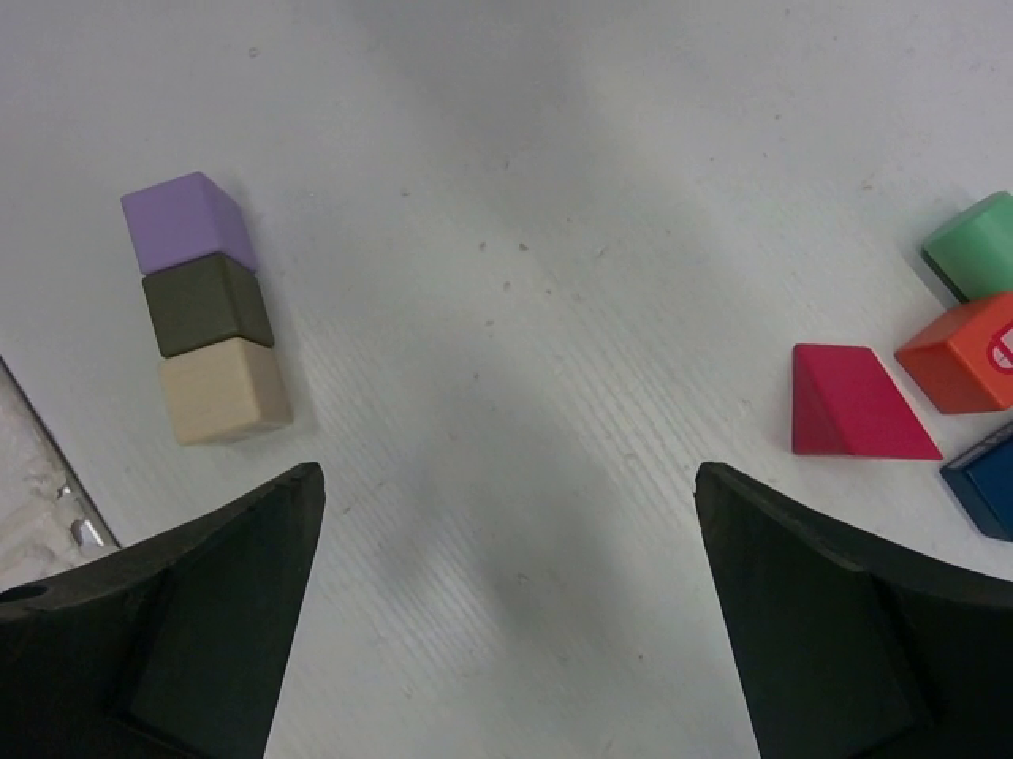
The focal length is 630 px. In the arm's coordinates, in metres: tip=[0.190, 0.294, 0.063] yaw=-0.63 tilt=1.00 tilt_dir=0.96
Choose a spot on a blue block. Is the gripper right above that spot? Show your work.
Blue block: pixel (978, 475)
Going straight down, the gripper lands at: (520, 465)
Offset right in the image ≈ 0.158 m
Offset up in the image ≈ -0.004 m
Image right, in the arm's axes = (cos(yaw), sin(yaw)) = (cos(-0.63), sin(-0.63)) = (0.808, -0.589)
Image up, in the arm's axes = (-sin(yaw), cos(yaw)) = (0.589, 0.808)
Move = offset right × image right + offset up × image up = 0.158 × (0.808, -0.589) + (-0.004) × (0.589, 0.808) = (0.125, -0.096) m
Goal = tip + move = (0.190, 0.294) + (0.125, -0.096) = (0.315, 0.198) m
Length of the move = √(0.125² + (-0.096)²) = 0.158 m
Lined up (within 0.02 m)? 0.158 ≥ 0.02, so no
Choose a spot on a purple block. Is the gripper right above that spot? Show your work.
Purple block: pixel (184, 220)
Going straight down, the gripper lands at: (520, 465)
Offset right in the image ≈ -0.113 m
Offset up in the image ≈ 0.081 m
Image right, in the arm's axes = (cos(yaw), sin(yaw)) = (cos(-0.63), sin(-0.63)) = (0.808, -0.589)
Image up, in the arm's axes = (-sin(yaw), cos(yaw)) = (0.589, 0.808)
Move = offset right × image right + offset up × image up = -0.113 × (0.808, -0.589) + 0.081 × (0.589, 0.808) = (-0.044, 0.132) m
Goal = tip + move = (0.190, 0.294) + (-0.044, 0.132) = (0.146, 0.426) m
Length of the move = √((-0.044)² + 0.132²) = 0.139 m
Lined up (within 0.02 m)? 0.139 ≥ 0.02, so no
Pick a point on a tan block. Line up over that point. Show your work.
Tan block: pixel (223, 388)
Going straight down, the gripper lands at: (520, 465)
Offset right in the image ≈ -0.096 m
Offset up in the image ≈ 0.024 m
Image right, in the arm's axes = (cos(yaw), sin(yaw)) = (cos(-0.63), sin(-0.63)) = (0.808, -0.589)
Image up, in the arm's axes = (-sin(yaw), cos(yaw)) = (0.589, 0.808)
Move = offset right × image right + offset up × image up = -0.096 × (0.808, -0.589) + 0.024 × (0.589, 0.808) = (-0.063, 0.076) m
Goal = tip + move = (0.190, 0.294) + (-0.063, 0.076) = (0.127, 0.370) m
Length of the move = √((-0.063)² + 0.076²) = 0.099 m
Lined up already (within 0.02 m)? 0.099 ≥ 0.02, so no
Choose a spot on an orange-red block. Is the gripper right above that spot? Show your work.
Orange-red block: pixel (958, 359)
Going straight down, the gripper lands at: (520, 465)
Offset right in the image ≈ 0.143 m
Offset up in the image ≈ 0.033 m
Image right, in the arm's axes = (cos(yaw), sin(yaw)) = (cos(-0.63), sin(-0.63)) = (0.808, -0.589)
Image up, in the arm's axes = (-sin(yaw), cos(yaw)) = (0.589, 0.808)
Move = offset right × image right + offset up × image up = 0.143 × (0.808, -0.589) + 0.033 × (0.589, 0.808) = (0.135, -0.058) m
Goal = tip + move = (0.190, 0.294) + (0.135, -0.058) = (0.325, 0.236) m
Length of the move = √(0.135² + (-0.058)²) = 0.147 m
Lined up (within 0.02 m)? 0.147 ≥ 0.02, so no
